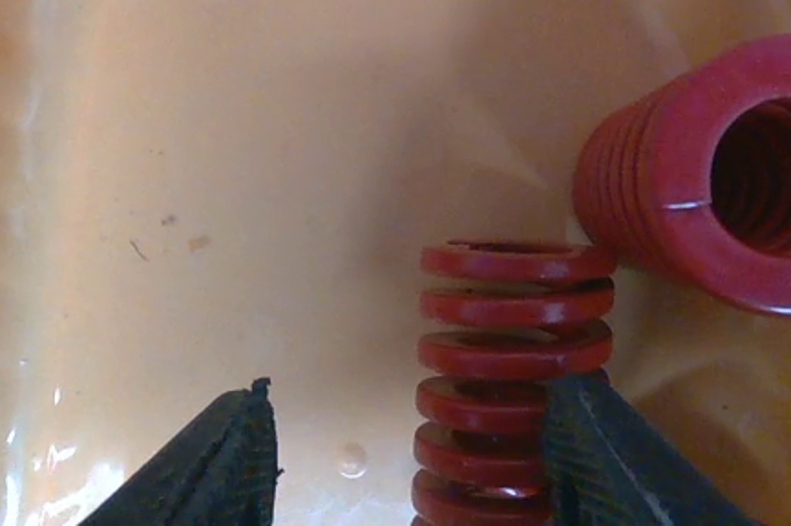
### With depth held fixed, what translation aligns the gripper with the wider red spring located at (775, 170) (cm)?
The end effector points straight at the wider red spring located at (775, 170) after shifting 5.0 cm right and 3.2 cm up.

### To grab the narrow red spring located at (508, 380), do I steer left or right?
With the gripper as reference, the narrow red spring located at (508, 380) sits to the right.

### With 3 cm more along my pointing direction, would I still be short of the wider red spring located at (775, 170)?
no

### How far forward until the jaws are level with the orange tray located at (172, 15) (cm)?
The approach depth from the fingertips to the orange tray located at (172, 15) is about 5.9 cm.

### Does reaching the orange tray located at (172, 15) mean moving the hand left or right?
The lateral correction needed for the orange tray located at (172, 15) is to the left.

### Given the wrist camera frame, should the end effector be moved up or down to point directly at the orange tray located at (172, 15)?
For the jaws to point directly at the orange tray located at (172, 15), the camera frame direction is up.

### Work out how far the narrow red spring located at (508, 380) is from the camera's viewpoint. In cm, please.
The camera sees the narrow red spring located at (508, 380) at a depth of 9.8 cm.

